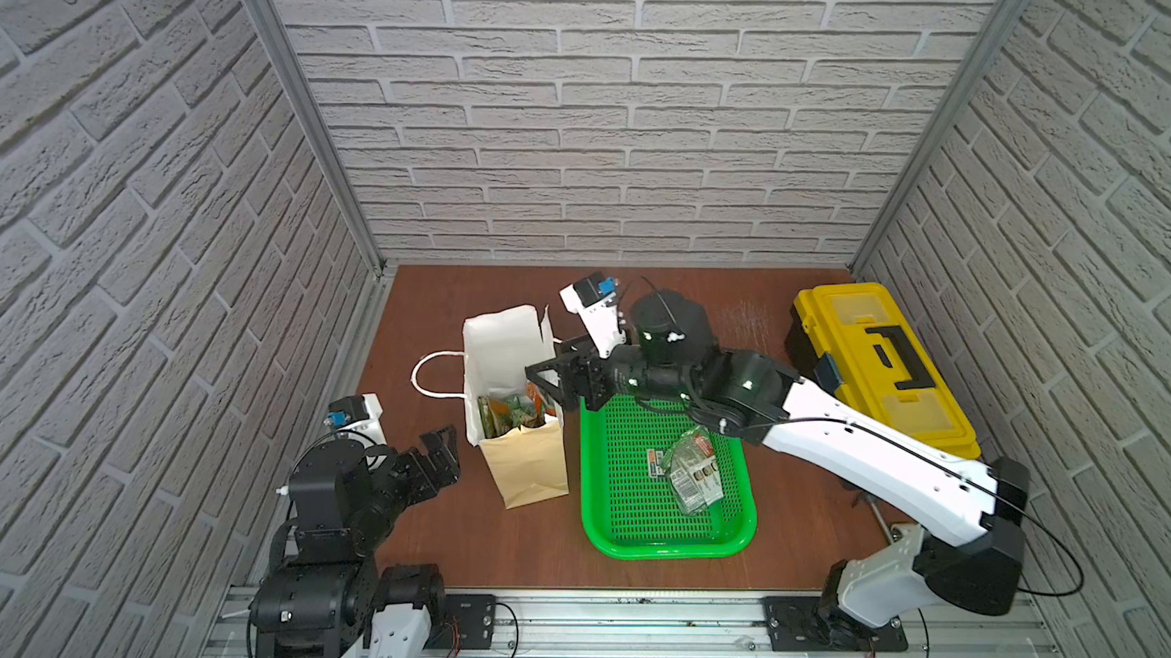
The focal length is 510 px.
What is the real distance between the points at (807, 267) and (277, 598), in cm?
119.7
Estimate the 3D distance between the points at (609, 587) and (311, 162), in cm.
94.8
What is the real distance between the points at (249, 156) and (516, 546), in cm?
75.8
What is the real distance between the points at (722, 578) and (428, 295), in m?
0.84
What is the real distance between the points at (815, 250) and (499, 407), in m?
0.86
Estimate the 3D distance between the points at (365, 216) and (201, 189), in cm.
46.0
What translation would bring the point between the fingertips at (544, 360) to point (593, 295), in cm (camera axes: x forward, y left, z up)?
-9.1, -6.3, 7.9
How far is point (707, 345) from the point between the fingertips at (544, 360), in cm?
22.9
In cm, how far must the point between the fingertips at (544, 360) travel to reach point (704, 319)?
23.8
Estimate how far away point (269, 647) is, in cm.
40.6
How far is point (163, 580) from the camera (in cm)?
65.6
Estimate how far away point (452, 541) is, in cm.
83.1
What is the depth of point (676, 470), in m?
0.88
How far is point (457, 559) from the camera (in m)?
0.82
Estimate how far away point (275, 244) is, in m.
0.87
